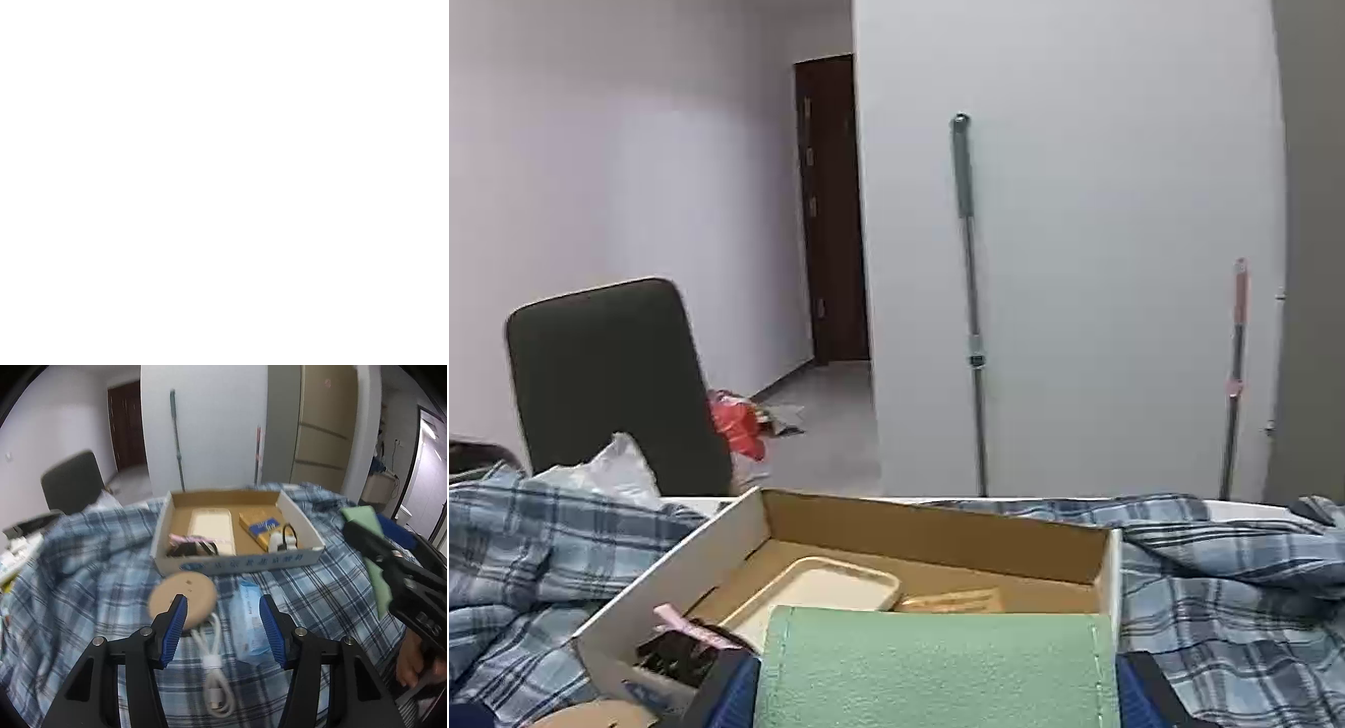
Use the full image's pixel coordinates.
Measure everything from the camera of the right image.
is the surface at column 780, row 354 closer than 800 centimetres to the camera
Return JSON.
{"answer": true}
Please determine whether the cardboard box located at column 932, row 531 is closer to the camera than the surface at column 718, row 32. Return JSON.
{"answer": true}
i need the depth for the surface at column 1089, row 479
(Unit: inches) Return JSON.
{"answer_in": 54.7}
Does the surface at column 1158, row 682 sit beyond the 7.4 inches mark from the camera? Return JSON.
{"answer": false}
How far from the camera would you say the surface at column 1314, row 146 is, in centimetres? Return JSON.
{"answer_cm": 95.3}
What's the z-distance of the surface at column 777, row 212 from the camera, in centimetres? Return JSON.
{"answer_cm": 383.3}
